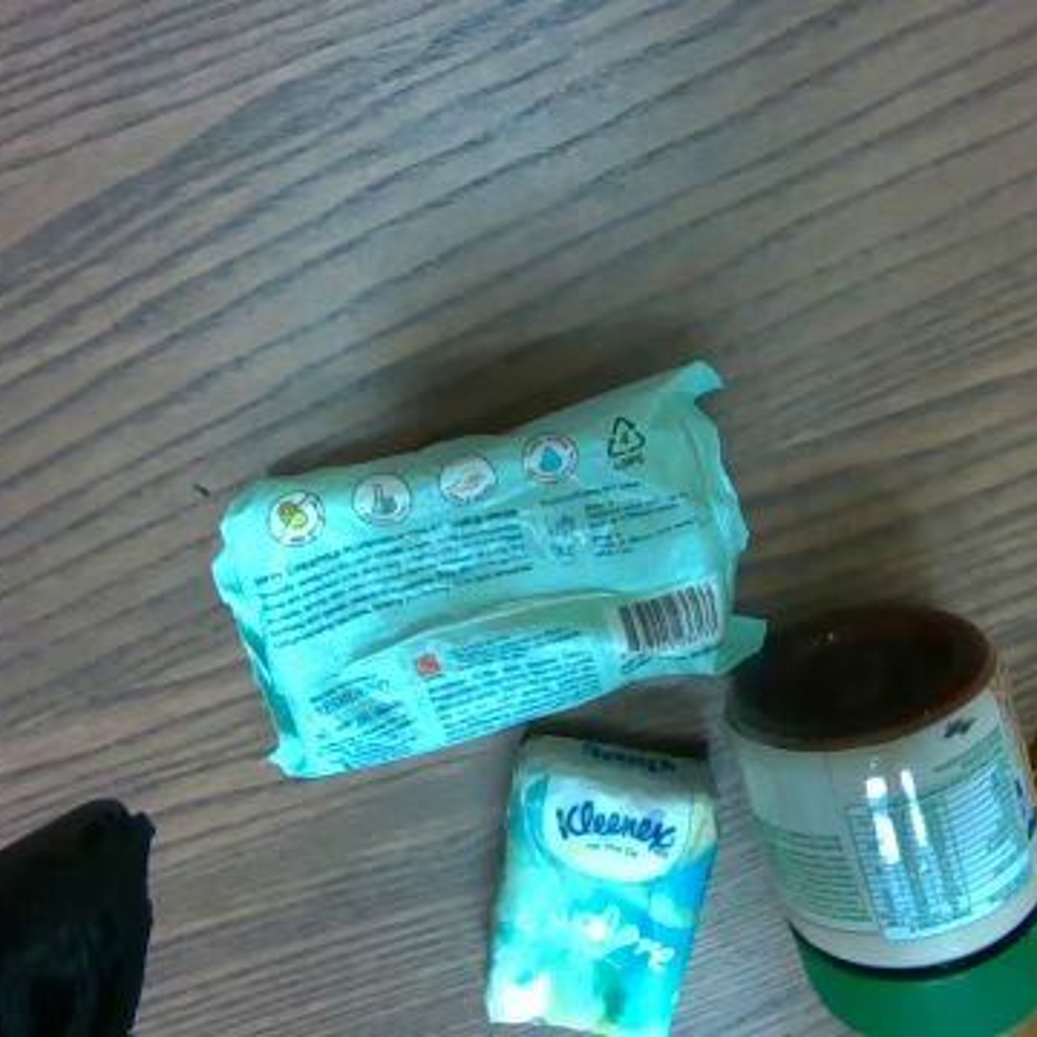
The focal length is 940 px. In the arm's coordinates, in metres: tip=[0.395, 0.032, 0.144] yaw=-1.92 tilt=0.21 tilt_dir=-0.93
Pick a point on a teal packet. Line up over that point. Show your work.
Teal packet: at (479, 577)
Where the gripper would land: (579, 527)
Gap right in the image ≈ -0.022 m
Gap up in the image ≈ -0.011 m
Image right, in the arm's axes = (cos(yaw), sin(yaw)) = (cos(-1.92), sin(-1.92)) = (-0.342, -0.940)
Image up, in the arm's axes = (-sin(yaw), cos(yaw)) = (0.940, -0.342)
Move = gap right · image right + gap up · image up = -0.022 · (-0.342, -0.940) + (-0.011) · (0.940, -0.342) = (-0.003, 0.024) m
Target = tip + move = (0.395, 0.032) + (-0.003, 0.024) = (0.392, 0.056) m
Length of the move = √((-0.003)² + 0.024²) = 0.024 m
Lined up before the move (within 0.02 m)? 0.024 ≥ 0.02, so no
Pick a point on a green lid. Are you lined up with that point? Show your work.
Green lid: at (908, 995)
Where the gripper would land: (579, 527)
Gap right in the image ≈ 0.071 m
Gap up in the image ≈ -0.099 m
Image right, in the arm's axes = (cos(yaw), sin(yaw)) = (cos(-1.92), sin(-1.92)) = (-0.342, -0.940)
Image up, in the arm's axes = (-sin(yaw), cos(yaw)) = (0.940, -0.342)
Move = gap right · image right + gap up · image up = 0.071 · (-0.342, -0.940) + (-0.099) · (0.940, -0.342) = (-0.117, -0.033) m
Target = tip + move = (0.395, 0.032) + (-0.117, -0.033) = (0.278, -0.001) m
Length of the move = √((-0.117)² + (-0.033)²) = 0.122 m
Lined up (within 0.02 m)? 0.122 ≥ 0.02, so no
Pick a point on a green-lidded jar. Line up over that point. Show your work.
Green-lidded jar: at (868, 715)
Where the gripper would land: (579, 527)
Gap right in the image ≈ 0.060 m
Gap up in the image ≈ -0.034 m
Image right, in the arm's axes = (cos(yaw), sin(yaw)) = (cos(-1.92), sin(-1.92)) = (-0.342, -0.940)
Image up, in the arm's axes = (-sin(yaw), cos(yaw)) = (0.940, -0.342)
Move = gap right · image right + gap up · image up = 0.060 · (-0.342, -0.940) + (-0.034) · (0.940, -0.342) = (-0.052, -0.045) m
Target = tip + move = (0.395, 0.032) + (-0.052, -0.045) = (0.343, -0.013) m
Length of the move = √((-0.052)² + (-0.045)²) = 0.069 m
Lined up before the move (within 0.02 m)? 0.069 ≥ 0.02, so no
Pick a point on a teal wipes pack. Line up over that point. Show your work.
Teal wipes pack: at (612, 825)
Where the gripper would land: (579, 527)
Gap right in the image ≈ 0.007 m
Gap up in the image ≈ -0.075 m
Image right, in the arm's axes = (cos(yaw), sin(yaw)) = (cos(-1.92), sin(-1.92)) = (-0.342, -0.940)
Image up, in the arm's axes = (-sin(yaw), cos(yaw)) = (0.940, -0.342)
Move = gap right · image right + gap up · image up = 0.007 · (-0.342, -0.940) + (-0.075) · (0.940, -0.342) = (-0.073, 0.019) m
Target = tip + move = (0.395, 0.032) + (-0.073, 0.019) = (0.322, 0.051) m
Length of the move = √((-0.073)² + 0.019²) = 0.075 m
Lined up before the move (within 0.02 m)? 0.075 ≥ 0.02, so no
